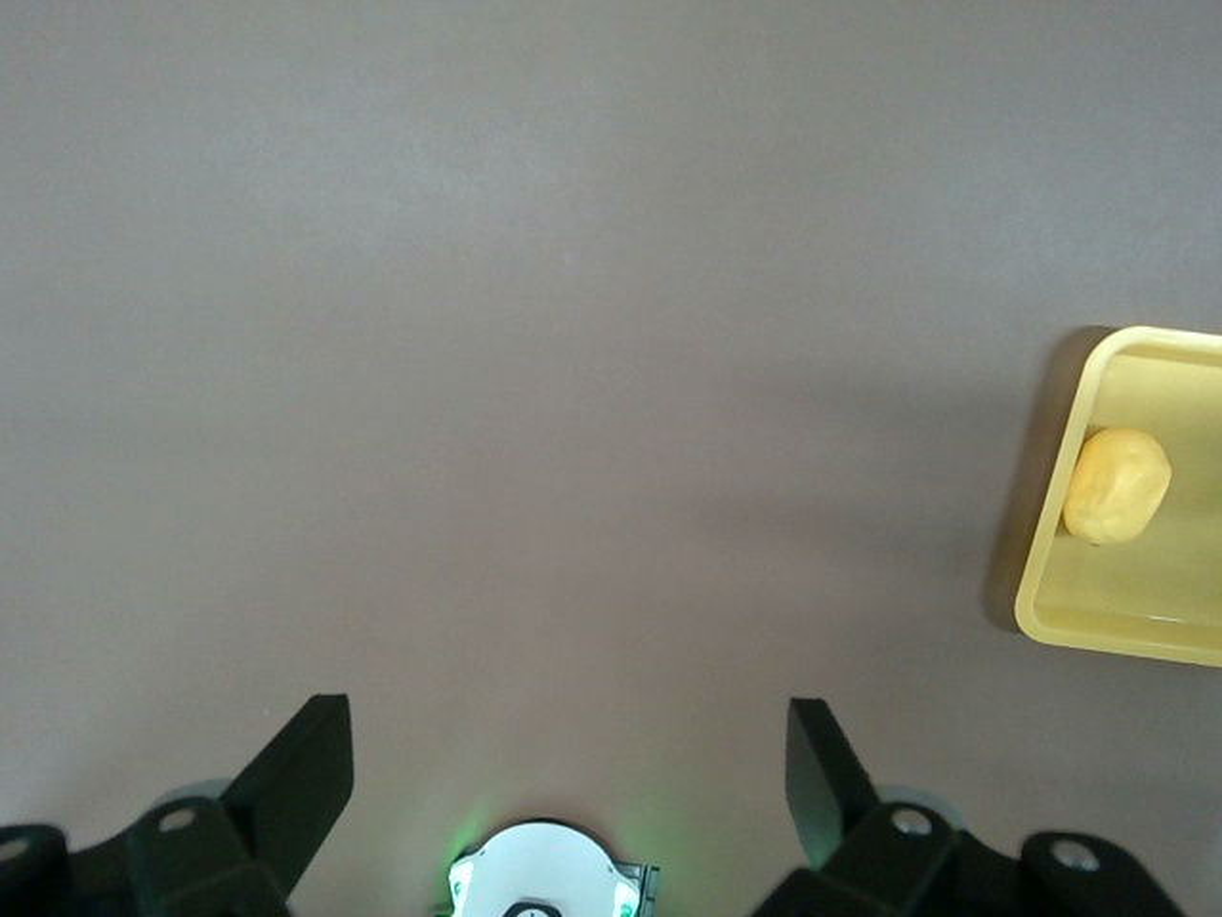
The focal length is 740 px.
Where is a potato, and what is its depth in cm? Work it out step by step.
Location: (1116, 484)
Endpoints: (1099, 544), (1137, 430)
Apparent span = √((1137 - 1099)² + (544 - 430)²) = 120 px
Physical span ≈ 9.0 cm
Depth = focal length · physical span / apparent span = 740 · 9.0 / 120 = 55.5 cm
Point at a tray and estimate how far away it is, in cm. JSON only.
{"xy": [1127, 635], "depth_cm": 60.4}
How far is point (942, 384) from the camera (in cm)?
57.5
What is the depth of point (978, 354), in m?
0.567
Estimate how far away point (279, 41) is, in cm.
54.6
